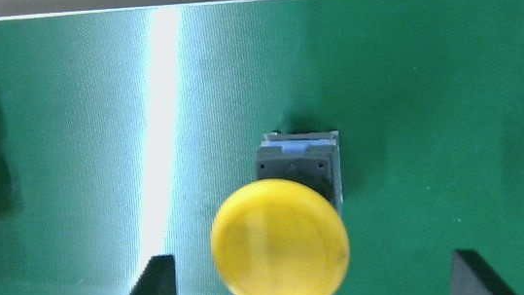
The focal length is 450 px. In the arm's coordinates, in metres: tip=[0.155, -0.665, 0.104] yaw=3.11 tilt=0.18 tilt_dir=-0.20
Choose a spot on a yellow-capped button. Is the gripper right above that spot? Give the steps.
Yellow-capped button: at (278, 239)
Spot straight below the gripper: (310, 261)
Gap right in the picture ≈ -0.009 m
Gap up in the picture ≈ 0.011 m
Picture right, in the arm's axes = (cos(yaw), sin(yaw)) = (cos(3.11), sin(3.11)) = (-1.000, 0.032)
Picture up, in the arm's axes = (-sin(yaw), cos(yaw)) = (-0.032, -1.000)
Move = gap right · picture right + gap up · picture up = -0.009 · (-1.000, 0.032) + 0.011 · (-0.032, -1.000) = (0.009, -0.011) m
Target = tip + move = (0.155, -0.665) + (0.009, -0.011) = (0.164, -0.676) m
Distance to move = √(0.009² + (-0.011)²) = 0.014 m
Lined up (within 0.02 m)? 0.014 < 0.02, so yes
